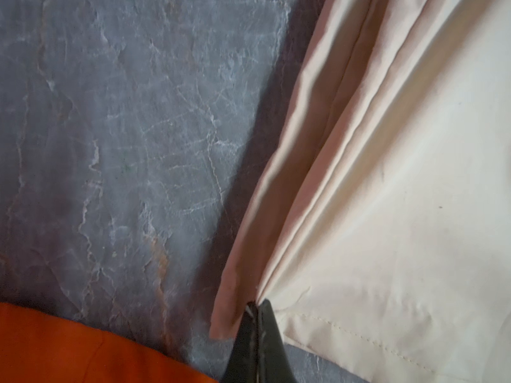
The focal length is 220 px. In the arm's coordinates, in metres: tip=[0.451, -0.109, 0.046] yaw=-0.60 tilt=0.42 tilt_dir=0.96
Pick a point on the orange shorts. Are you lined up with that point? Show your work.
Orange shorts: pixel (36, 345)
Where the gripper would land: (255, 281)
Offset right in the image ≈ -0.110 m
Offset up in the image ≈ -0.023 m
Image right, in the arm's axes = (cos(yaw), sin(yaw)) = (cos(-0.60), sin(-0.60)) = (0.825, -0.565)
Image up, in the arm's axes = (-sin(yaw), cos(yaw)) = (0.565, 0.825)
Move = offset right × image right + offset up × image up = -0.110 × (0.825, -0.565) + (-0.023) × (0.565, 0.825) = (-0.104, 0.043) m
Goal = tip + move = (0.451, -0.109) + (-0.104, 0.043) = (0.347, -0.066) m
Length of the move = √((-0.104)² + 0.043²) = 0.113 m
Lined up (within 0.02 m)? 0.113 ≥ 0.02, so no
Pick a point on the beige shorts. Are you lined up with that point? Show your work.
Beige shorts: pixel (418, 199)
Where the gripper would land: (255, 281)
Offset right in the image ≈ 0.080 m
Offset up in the image ≈ 0.046 m
Image right, in the arm's axes = (cos(yaw), sin(yaw)) = (cos(-0.60), sin(-0.60)) = (0.825, -0.565)
Image up, in the arm's axes = (-sin(yaw), cos(yaw)) = (0.565, 0.825)
Move = offset right × image right + offset up × image up = 0.080 × (0.825, -0.565) + 0.046 × (0.565, 0.825) = (0.092, -0.007) m
Goal = tip + move = (0.451, -0.109) + (0.092, -0.007) = (0.543, -0.116) m
Length of the move = √(0.092² + (-0.007)²) = 0.092 m
Lined up (within 0.02 m)? 0.092 ≥ 0.02, so no
